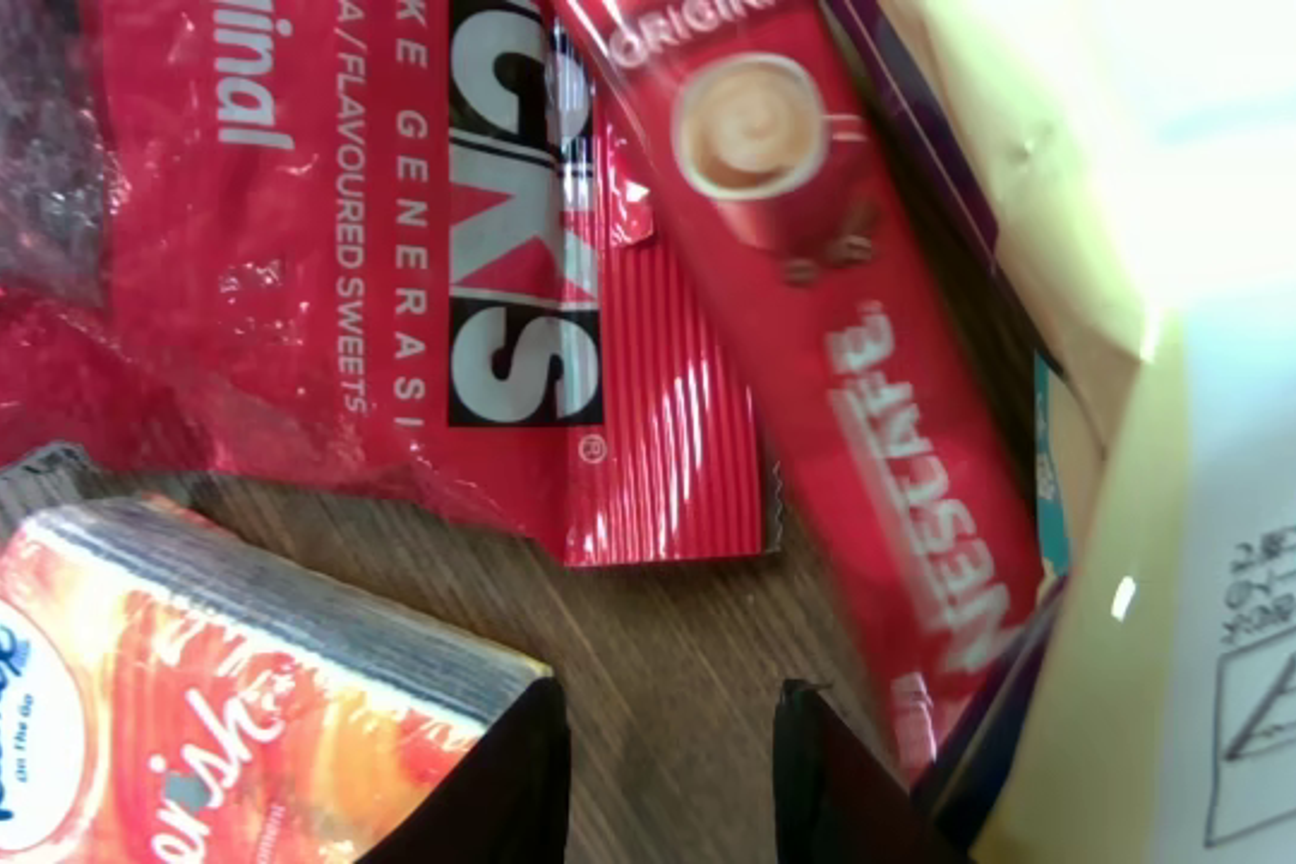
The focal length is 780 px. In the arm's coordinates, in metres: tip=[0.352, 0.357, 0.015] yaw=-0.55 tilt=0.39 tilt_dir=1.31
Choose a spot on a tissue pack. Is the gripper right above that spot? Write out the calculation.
Tissue pack: at (202, 699)
Where the gripper would land: (691, 644)
Offset right in the picture ≈ -0.061 m
Offset up in the picture ≈ -0.001 m
Picture right, in the arm's axes = (cos(yaw), sin(yaw)) = (cos(-0.55), sin(-0.55)) = (0.853, -0.523)
Picture up, in the arm's axes = (-sin(yaw), cos(yaw)) = (0.523, 0.853)
Move = offset right × picture right + offset up × picture up = -0.061 × (0.853, -0.523) + (-0.001) × (0.523, 0.853) = (-0.053, 0.031) m
Goal = tip + move = (0.352, 0.357) + (-0.053, 0.031) = (0.299, 0.388) m
Length of the move = √((-0.053)² + 0.031²) = 0.061 m
Lined up (within 0.02 m)? 0.061 ≥ 0.02, so no
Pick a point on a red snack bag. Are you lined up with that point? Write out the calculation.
Red snack bag: at (274, 267)
Where the gripper would land: (691, 644)
Offset right in the picture ≈ -0.043 m
Offset up in the picture ≈ 0.053 m
Picture right, in the arm's axes = (cos(yaw), sin(yaw)) = (cos(-0.55), sin(-0.55)) = (0.853, -0.523)
Picture up, in the arm's axes = (-sin(yaw), cos(yaw)) = (0.523, 0.853)
Move = offset right × picture right + offset up × picture up = -0.043 × (0.853, -0.523) + 0.053 × (0.523, 0.853) = (-0.009, 0.068) m
Goal = tip + move = (0.352, 0.357) + (-0.009, 0.068) = (0.343, 0.425) m
Length of the move = √((-0.009)² + 0.068²) = 0.069 m
Lined up (within 0.02 m)? 0.069 ≥ 0.02, so no
